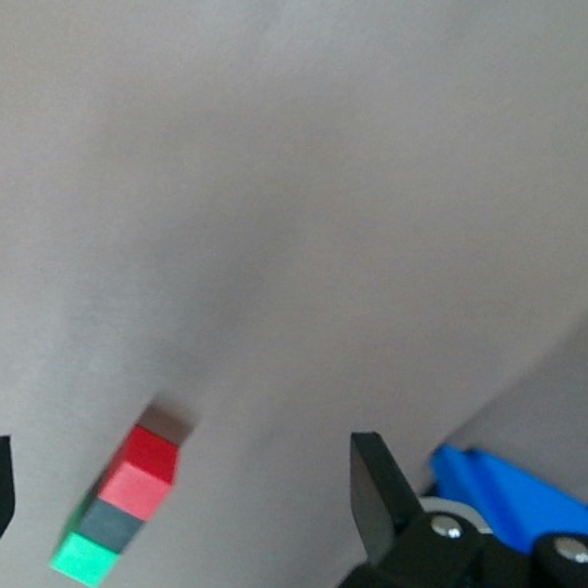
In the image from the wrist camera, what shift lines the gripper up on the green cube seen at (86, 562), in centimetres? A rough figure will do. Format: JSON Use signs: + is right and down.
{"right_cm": -7, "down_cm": 18}
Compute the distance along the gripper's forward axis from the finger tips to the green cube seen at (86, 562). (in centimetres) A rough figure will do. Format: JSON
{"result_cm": 19}
